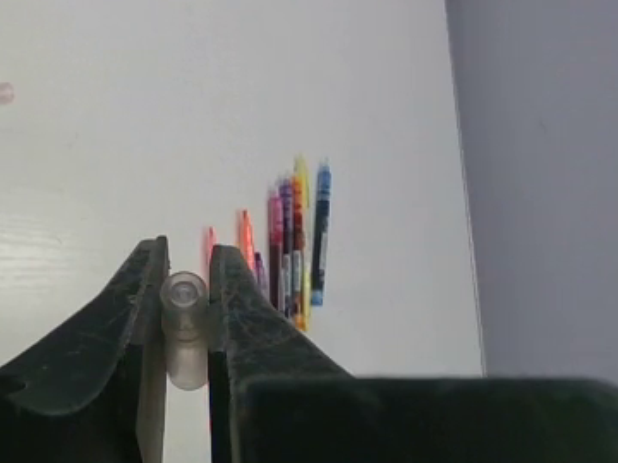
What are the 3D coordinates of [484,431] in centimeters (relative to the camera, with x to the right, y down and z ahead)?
(0.8, 0.9, 3.4)

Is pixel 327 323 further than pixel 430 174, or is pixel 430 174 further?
pixel 430 174

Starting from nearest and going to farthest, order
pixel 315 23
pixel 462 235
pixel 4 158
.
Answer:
pixel 4 158 < pixel 315 23 < pixel 462 235

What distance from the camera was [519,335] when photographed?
83.5cm

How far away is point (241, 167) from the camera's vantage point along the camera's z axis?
0.473 meters

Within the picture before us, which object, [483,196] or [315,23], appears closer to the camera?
[315,23]

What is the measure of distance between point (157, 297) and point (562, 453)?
0.089 metres

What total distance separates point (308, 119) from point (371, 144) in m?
0.101

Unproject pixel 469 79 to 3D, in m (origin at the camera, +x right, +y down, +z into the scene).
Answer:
(0.202, -0.194, 0.876)

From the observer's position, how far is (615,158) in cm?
78.4

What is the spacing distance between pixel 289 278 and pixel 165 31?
0.195 metres

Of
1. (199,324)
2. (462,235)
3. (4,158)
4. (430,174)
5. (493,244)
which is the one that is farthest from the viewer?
(493,244)

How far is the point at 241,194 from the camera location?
47.0cm

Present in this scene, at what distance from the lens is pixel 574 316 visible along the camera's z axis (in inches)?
31.62

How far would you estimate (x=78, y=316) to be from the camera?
0.098 metres

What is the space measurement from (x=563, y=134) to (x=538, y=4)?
164mm

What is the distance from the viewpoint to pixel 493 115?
858mm

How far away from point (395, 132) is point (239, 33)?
0.242m

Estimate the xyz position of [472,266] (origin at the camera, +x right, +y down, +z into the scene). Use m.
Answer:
(0.185, 0.039, 0.806)

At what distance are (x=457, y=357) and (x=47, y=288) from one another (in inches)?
19.97

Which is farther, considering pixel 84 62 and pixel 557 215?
pixel 557 215

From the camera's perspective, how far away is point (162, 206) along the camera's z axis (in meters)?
0.406

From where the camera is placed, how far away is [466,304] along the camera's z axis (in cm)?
77.3
